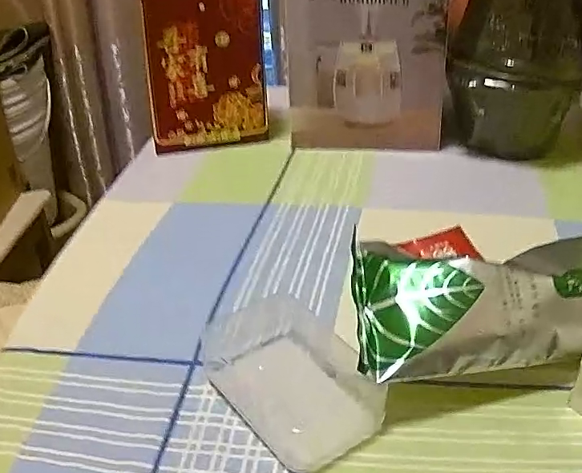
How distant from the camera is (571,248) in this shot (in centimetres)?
32.5

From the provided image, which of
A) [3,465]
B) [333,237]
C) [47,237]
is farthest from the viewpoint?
[47,237]

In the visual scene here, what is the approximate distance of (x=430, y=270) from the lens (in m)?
0.28

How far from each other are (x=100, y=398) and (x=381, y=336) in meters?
0.15

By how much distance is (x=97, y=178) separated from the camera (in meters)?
1.59

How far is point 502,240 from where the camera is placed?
1.305 feet

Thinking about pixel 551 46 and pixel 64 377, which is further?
pixel 551 46

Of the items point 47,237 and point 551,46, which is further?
point 47,237

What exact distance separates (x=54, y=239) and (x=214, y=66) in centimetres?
106.1

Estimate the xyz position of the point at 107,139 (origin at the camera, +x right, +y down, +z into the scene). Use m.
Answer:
(-0.495, -0.273, 1.561)

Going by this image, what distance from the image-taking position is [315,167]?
0.50 metres

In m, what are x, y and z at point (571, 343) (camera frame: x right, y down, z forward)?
(0.137, 0.049, 0.268)

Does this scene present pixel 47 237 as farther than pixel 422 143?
Yes

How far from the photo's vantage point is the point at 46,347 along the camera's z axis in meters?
0.33

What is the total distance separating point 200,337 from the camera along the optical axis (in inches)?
12.94

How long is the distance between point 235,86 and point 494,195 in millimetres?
235

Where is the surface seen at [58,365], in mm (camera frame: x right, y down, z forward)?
(-132, 69, 316)

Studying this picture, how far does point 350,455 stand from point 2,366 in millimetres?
210

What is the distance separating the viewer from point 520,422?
26.4 cm

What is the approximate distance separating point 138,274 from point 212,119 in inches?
7.53

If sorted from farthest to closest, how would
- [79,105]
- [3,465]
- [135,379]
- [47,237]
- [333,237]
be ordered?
1. [79,105]
2. [47,237]
3. [333,237]
4. [135,379]
5. [3,465]

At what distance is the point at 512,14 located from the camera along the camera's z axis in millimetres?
440

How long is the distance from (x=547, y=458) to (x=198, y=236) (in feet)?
0.89
